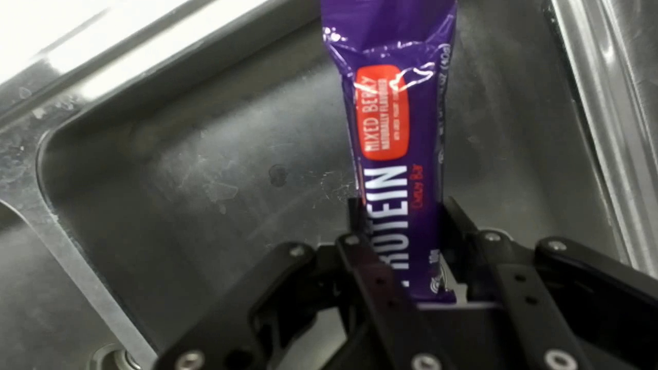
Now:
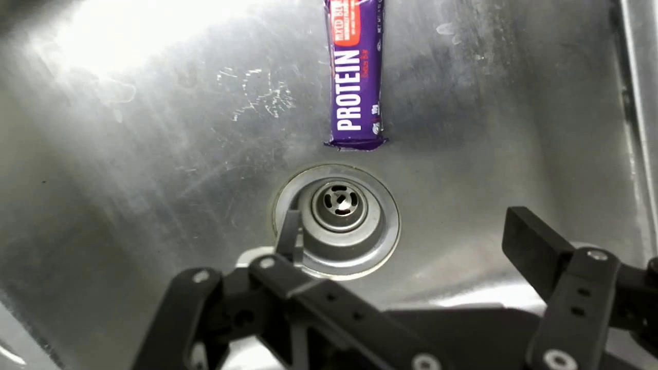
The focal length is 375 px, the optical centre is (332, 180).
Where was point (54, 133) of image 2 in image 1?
[175, 226]
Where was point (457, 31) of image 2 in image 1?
[484, 139]
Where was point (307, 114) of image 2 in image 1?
hidden
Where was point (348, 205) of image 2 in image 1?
hidden
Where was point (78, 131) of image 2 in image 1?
[192, 222]
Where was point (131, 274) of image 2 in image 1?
hidden
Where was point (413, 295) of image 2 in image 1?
hidden
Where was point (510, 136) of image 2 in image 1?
[530, 211]
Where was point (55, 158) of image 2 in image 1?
[178, 245]
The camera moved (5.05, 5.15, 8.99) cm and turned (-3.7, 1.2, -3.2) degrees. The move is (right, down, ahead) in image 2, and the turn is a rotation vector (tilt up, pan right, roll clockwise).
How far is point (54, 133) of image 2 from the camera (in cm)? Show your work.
Match in image 1: (175, 226)
Lens distortion: small
Without the rotation = (175, 226) rotated by (3.7, -1.2, 3.2) degrees = (165, 193)
Shift in x = 165 − 54 = 111 px
Pixels from centre = 165 − 332 = -167 px
Depth = (focal length × move right − pixels from centre × move ahead) / shift = (375 × 5.05 − (-167) × 8.99) / 111 = (1893.75 − (-1501.33)) / 111 = 3395.08 / 111 = 30.6 cm
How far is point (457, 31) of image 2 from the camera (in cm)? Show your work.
Match in image 1: (484, 139)
Lens distortion: small
Without the rotation = (484, 139) rotated by (3.7, -1.2, 3.2) degrees = (479, 123)
Shift in y = 123 − 31 = 92 px
Pixels from centre = 123 − 180 = -57 px
Depth = (focal length × move down − pixels from centre × move ahead) / shift = (375 × 5.15 − (-57) × 8.99) / 92 = (1931.25 − (-512.43)) / 92 = 2443.68 / 92 = 26.6 cm
